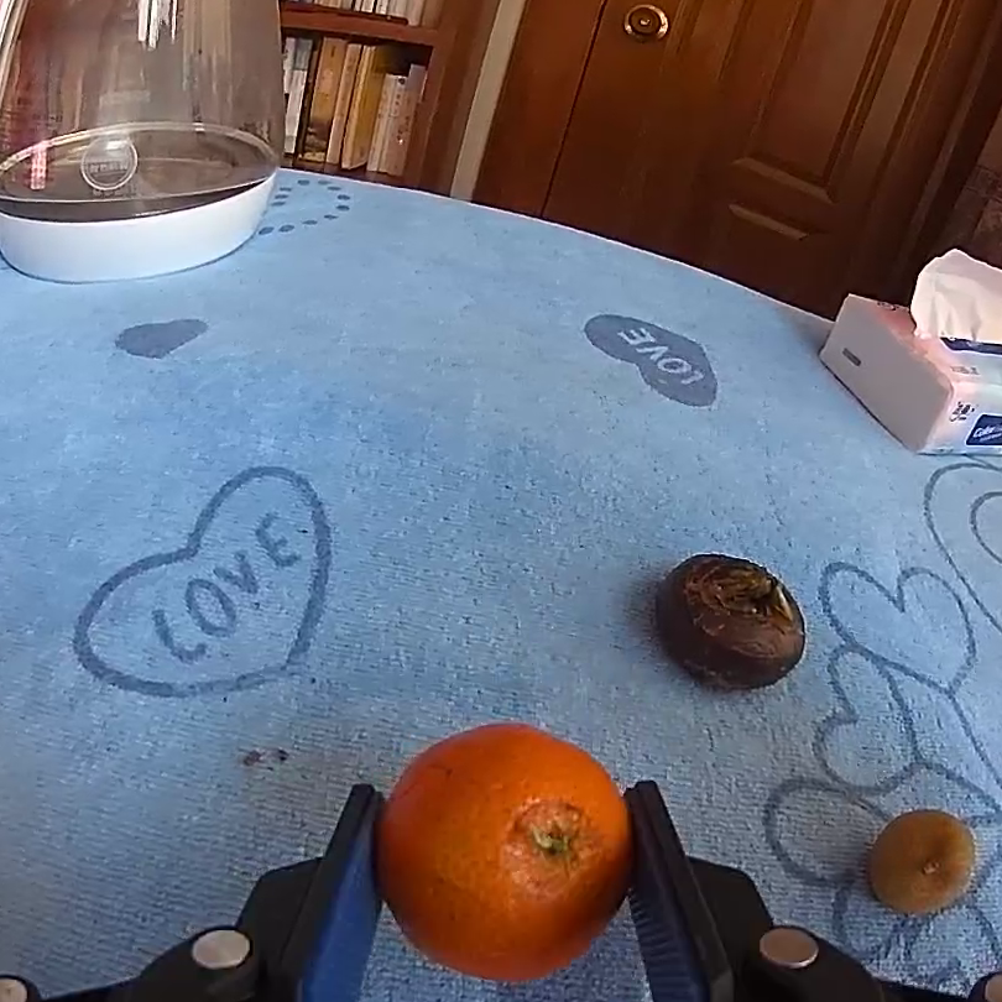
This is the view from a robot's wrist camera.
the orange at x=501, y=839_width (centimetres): 4
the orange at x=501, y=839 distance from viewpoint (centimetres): 10
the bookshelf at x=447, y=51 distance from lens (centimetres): 90
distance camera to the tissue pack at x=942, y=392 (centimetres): 32
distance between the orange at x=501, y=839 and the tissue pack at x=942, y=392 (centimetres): 34
